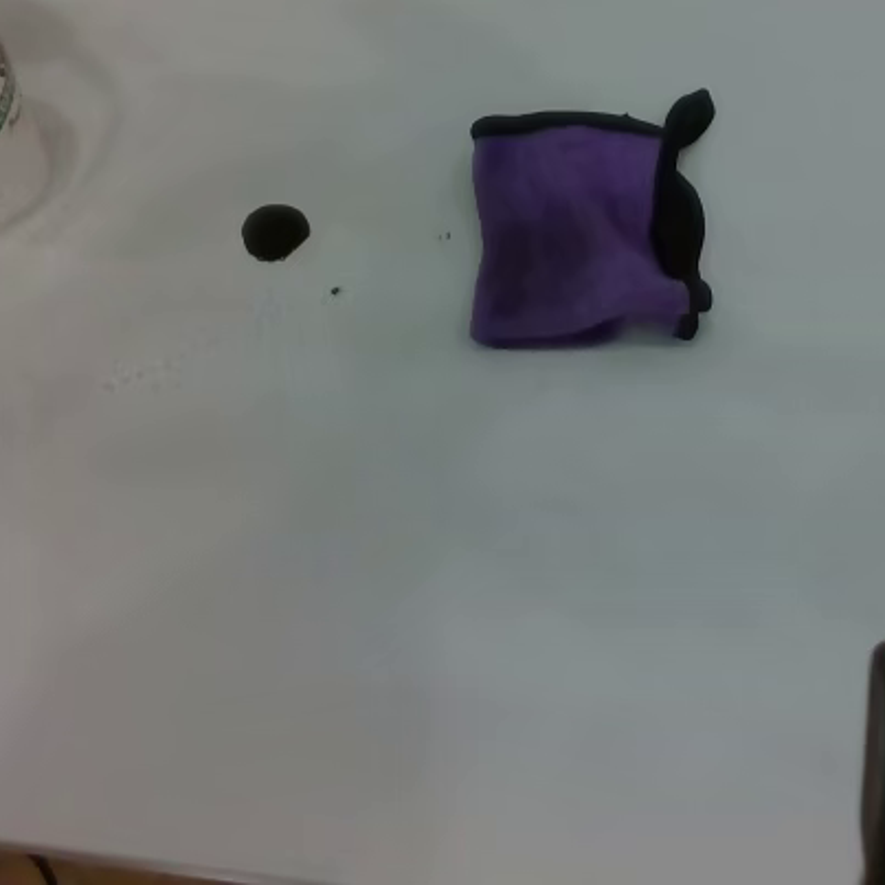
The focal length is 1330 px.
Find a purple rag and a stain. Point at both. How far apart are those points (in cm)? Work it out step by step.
Purple rag: pixel (589, 214), depth ~ 57.5 cm
Stain: pixel (277, 227), depth ~ 60.4 cm
Offset across the image ~ 14.1 cm
Depth offset = 60.4 - 57.5 = 2.9 cm
Straight-line distance = sqrt(offset across the image**2 + depth offset**2) = sqrt(14.1**2 + 2.9**2) = 14.4 cm
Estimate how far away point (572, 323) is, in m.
0.55
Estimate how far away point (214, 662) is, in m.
0.50
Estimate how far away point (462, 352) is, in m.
0.56
